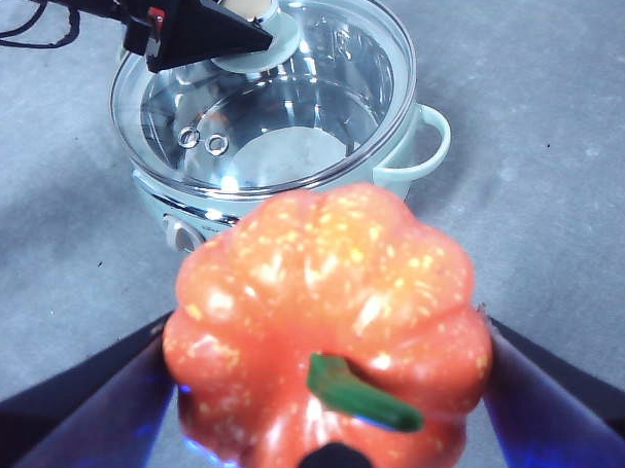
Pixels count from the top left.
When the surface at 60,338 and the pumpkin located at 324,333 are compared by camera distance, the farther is the surface at 60,338.
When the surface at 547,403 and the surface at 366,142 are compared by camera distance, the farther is the surface at 366,142.
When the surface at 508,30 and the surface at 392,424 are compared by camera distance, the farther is the surface at 508,30.
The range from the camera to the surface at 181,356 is 9.1cm.
